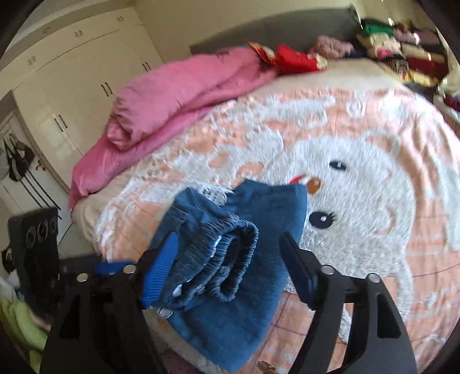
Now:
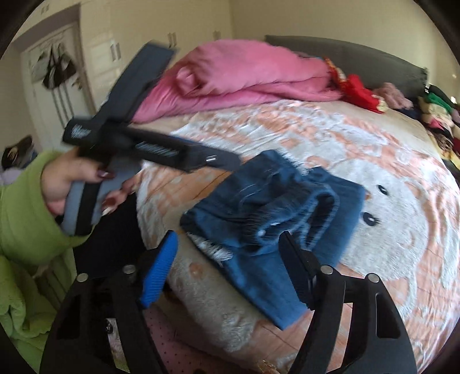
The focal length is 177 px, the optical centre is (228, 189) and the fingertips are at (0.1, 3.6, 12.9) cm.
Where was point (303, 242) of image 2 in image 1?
[220, 293]
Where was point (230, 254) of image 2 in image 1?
[170, 311]
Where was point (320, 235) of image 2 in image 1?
[240, 277]
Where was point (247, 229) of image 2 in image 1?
[163, 294]
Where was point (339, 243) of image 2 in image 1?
[277, 275]
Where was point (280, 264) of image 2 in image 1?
[216, 311]
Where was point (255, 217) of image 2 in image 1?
[166, 281]
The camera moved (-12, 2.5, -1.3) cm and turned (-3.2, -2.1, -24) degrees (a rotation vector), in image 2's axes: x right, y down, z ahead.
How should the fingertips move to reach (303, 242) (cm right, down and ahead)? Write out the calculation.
Match in image 1: (220, 293)
Lens distortion: too large to triangulate
Depth ≈ 18.3 cm
Right of the camera ≈ 8.6 cm
Down from the camera ≈ 6.1 cm
From the fingertips = (right, down, depth) − fingertips = (8.6, 6.1, 18.3) − (0.1, 3.6, 12.9) = (8.5, 2.5, 5.4) cm
Would the fingertips close on that exact spot? no
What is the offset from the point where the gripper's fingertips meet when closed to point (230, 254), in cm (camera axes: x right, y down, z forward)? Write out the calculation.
Match in image 1: (170, 311)
Lens distortion: too large to triangulate
Depth ≈ 19.4 cm
Right of the camera ≈ 0.2 cm
Down from the camera ≈ 7.5 cm
From the fingertips = (right, down, depth) − fingertips = (0.2, 7.5, 19.4) − (0.1, 3.6, 12.9) = (0.1, 3.9, 6.5) cm
Would the fingertips close on that exact spot? no
